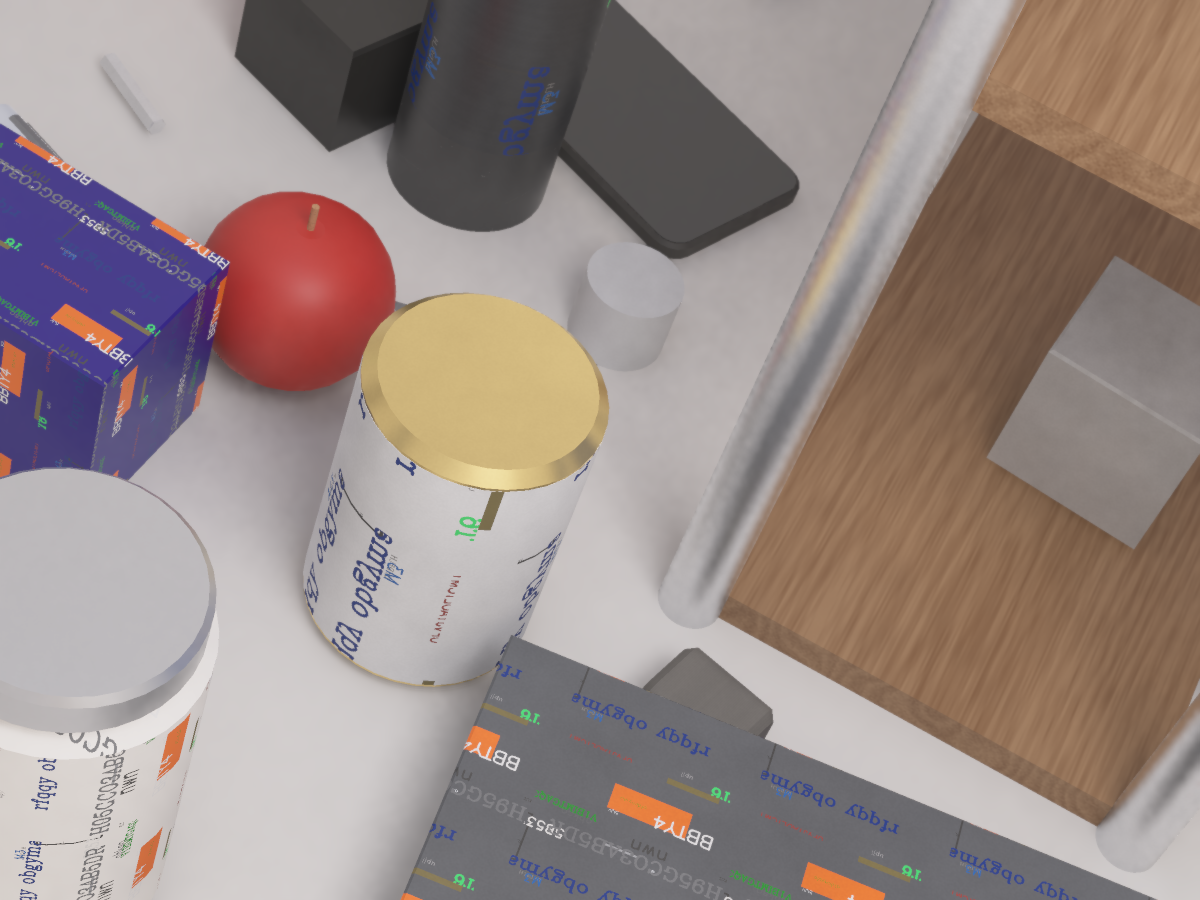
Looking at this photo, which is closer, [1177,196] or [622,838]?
[1177,196]

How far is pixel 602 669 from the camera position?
84.4 centimetres

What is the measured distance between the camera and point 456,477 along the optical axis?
739mm

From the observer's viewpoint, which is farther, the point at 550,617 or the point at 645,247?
the point at 645,247

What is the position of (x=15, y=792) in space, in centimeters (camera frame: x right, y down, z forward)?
(-14.6, 8.5, 65.3)

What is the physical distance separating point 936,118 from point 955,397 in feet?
0.881

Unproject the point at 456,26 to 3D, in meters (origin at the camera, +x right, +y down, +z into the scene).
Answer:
(-0.049, -0.143, 0.886)

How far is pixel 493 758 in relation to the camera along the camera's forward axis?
76.2 centimetres

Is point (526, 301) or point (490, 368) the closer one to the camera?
point (490, 368)

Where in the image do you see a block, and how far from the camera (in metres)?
(332,60), 0.929 metres

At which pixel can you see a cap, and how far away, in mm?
(626, 305), 906 mm

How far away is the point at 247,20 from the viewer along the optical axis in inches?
37.68

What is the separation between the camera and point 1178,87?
27.52 inches

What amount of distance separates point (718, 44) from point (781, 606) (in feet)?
0.935

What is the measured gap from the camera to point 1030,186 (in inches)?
40.34

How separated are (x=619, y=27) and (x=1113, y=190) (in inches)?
8.08

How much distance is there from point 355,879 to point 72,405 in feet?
0.540

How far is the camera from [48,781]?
64.9 centimetres

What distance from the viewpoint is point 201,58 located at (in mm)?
971
